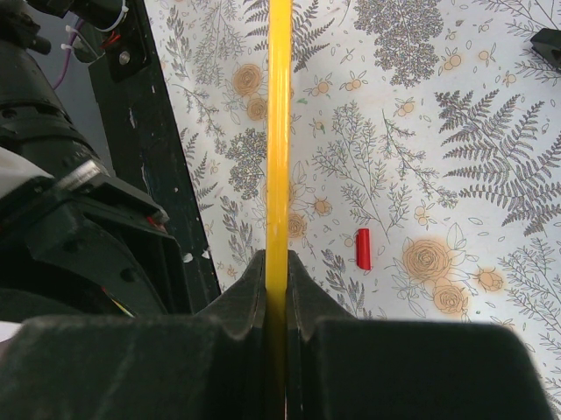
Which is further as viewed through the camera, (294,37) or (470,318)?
(294,37)

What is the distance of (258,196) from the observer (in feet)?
1.328

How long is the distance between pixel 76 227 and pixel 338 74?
1.062 feet

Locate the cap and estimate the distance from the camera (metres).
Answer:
(364,249), 0.348 metres

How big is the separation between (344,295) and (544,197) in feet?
0.666

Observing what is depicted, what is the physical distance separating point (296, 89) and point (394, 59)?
10.8cm

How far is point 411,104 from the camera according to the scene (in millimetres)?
344

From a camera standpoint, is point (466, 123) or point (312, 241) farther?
point (312, 241)

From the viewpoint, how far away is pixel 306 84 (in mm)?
387

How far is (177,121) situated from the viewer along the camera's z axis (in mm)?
455

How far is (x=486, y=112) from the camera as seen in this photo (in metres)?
0.318

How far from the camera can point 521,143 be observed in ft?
1.007

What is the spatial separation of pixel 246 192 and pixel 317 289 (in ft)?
1.047

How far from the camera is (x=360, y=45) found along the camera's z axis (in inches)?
14.40

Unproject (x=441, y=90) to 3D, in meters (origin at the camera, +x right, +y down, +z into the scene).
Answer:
(0.157, -0.121, 0.334)

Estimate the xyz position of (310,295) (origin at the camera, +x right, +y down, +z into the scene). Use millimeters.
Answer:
(8, 22, 94)

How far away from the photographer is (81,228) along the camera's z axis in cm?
12.8

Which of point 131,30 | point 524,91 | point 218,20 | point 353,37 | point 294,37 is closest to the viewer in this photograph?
point 524,91

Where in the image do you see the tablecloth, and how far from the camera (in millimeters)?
[421,131], 339 millimeters
